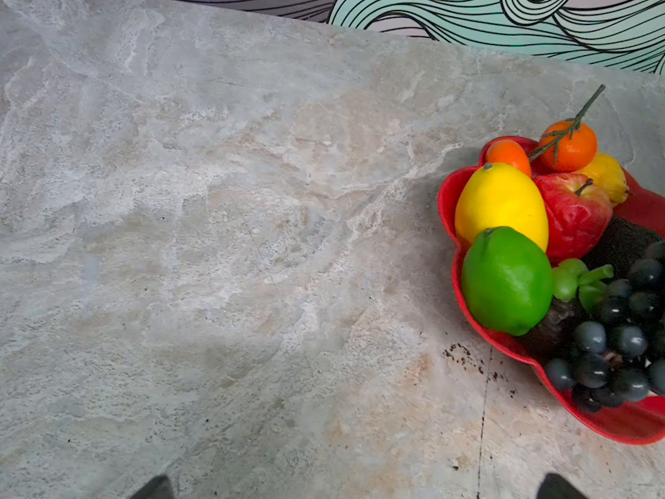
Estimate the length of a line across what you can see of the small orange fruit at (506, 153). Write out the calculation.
Real size ≈ 3.5 cm
Edges: (489, 147), (529, 161)
Apparent size = √((529 - 489)² + (161 - 147)²) = 42 px
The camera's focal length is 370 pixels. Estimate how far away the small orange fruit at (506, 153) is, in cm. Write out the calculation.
Depth = focal length × real size / apparent size = 370 × 3.5 / 42 = 30.8 cm
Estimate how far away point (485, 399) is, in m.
0.26
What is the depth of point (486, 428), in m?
0.25
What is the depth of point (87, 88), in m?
0.34
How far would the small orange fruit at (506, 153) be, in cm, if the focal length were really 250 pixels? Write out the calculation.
Depth = focal length × real size / apparent size = 250 × 3.5 / 42 = 20.8 cm
